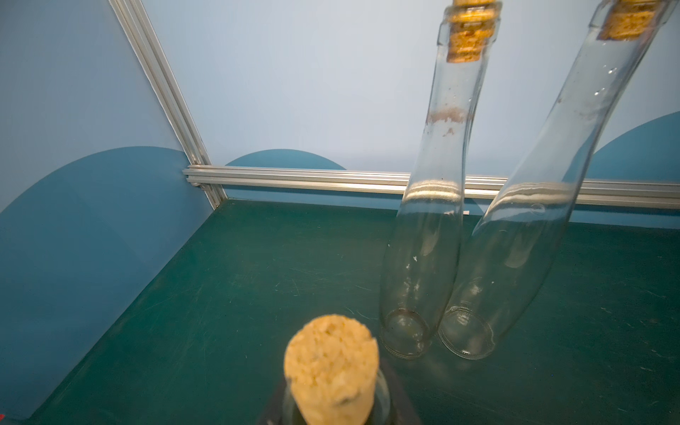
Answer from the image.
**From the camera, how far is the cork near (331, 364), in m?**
From where the picture was taken, the cork near (331, 364) is about 0.07 m away.

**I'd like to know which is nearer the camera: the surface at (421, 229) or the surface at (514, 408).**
Measured from the camera, the closer of the surface at (421, 229) and the surface at (514, 408) is the surface at (421, 229).

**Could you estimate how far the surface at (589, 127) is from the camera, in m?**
From the lens, the surface at (589, 127) is about 0.14 m away.

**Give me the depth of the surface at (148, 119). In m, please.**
The surface at (148, 119) is at a depth of 0.47 m.

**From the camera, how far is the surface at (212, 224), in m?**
The depth of the surface at (212, 224) is 0.54 m.

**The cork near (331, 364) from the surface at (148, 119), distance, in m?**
The direct distance between the cork near (331, 364) and the surface at (148, 119) works out to 0.59 m.

